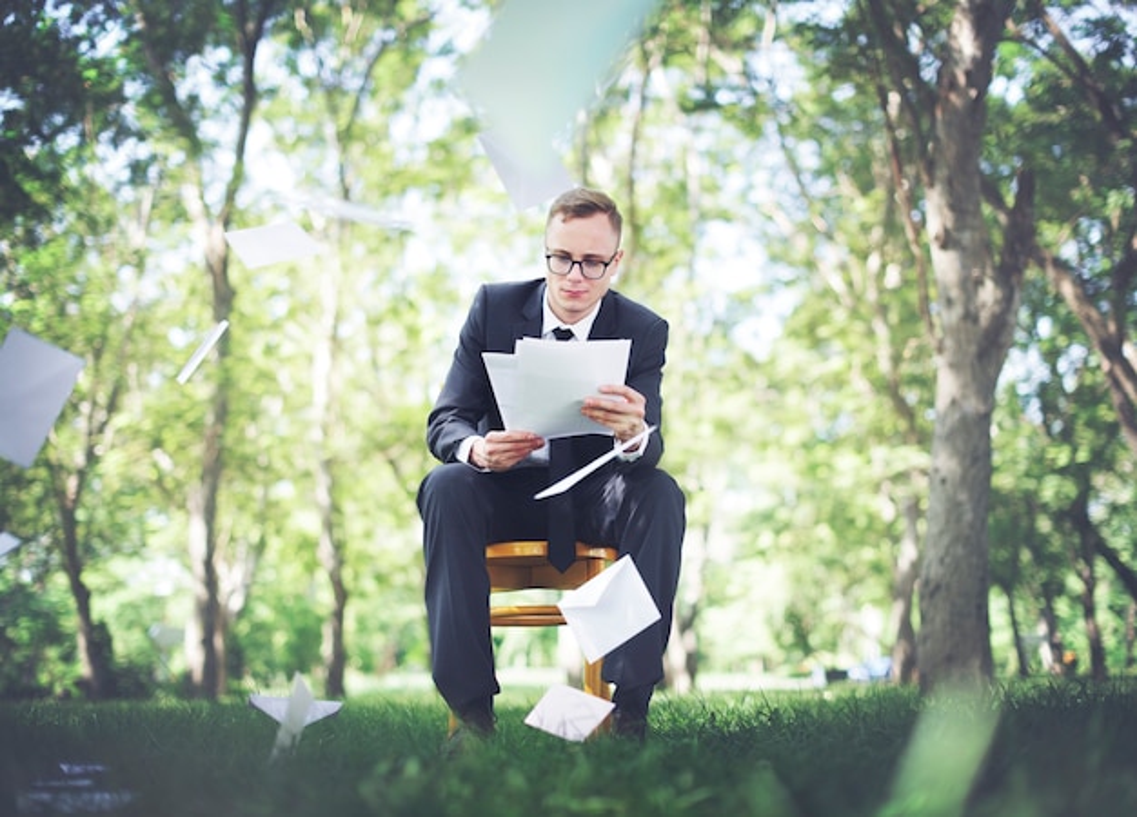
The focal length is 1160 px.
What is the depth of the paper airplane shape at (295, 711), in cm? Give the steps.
Endpoints: (249, 697), (342, 703)
Physical span ≈ 22.1 cm
Span in pixels = sqrt((342 - 249)^2 + (703 - 697)^2) = 93 px
Distance = focal length * physical span / span in pixels = 1160 * 22.1 / 93 = 275.7 cm
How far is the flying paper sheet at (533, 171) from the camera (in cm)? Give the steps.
Endpoints: (488, 130), (530, 207)
Physical span ≈ 30.6 cm
Span in pixels = sqrt((530 - 488)^2 + (207 - 130)^2) = 88 px
Distance = focal length * physical span / span in pixels = 1160 * 30.6 / 88 = 403.4 cm
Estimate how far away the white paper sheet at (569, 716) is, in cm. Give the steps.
Endpoints: (525, 722), (614, 705)
Physical span ≈ 22.0 cm
Span in pixels = sqrt((614 - 525)^2 + (722 - 705)^2) = 91 px
Distance = focal length * physical span / span in pixels = 1160 * 22.0 / 91 = 280.4 cm
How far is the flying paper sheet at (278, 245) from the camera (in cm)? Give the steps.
Endpoints: (233, 251), (311, 237)
Physical span ≈ 26.0 cm
Span in pixels = sqrt((311 - 233)^2 + (251 - 237)^2) = 79 px
Distance = focal length * physical span / span in pixels = 1160 * 26.0 / 79 = 381.8 cm
